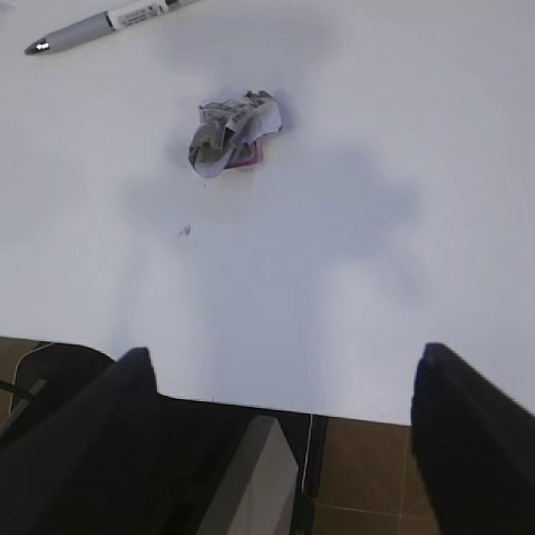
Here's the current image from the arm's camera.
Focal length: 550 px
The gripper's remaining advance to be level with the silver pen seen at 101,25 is 24.8cm.
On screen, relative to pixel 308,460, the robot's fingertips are higher.
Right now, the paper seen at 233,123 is 19.4cm from the gripper tips.
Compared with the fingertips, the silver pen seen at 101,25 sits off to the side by 9.9cm to the left.
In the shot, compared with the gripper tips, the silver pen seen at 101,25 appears higher.
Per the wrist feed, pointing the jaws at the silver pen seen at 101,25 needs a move up.
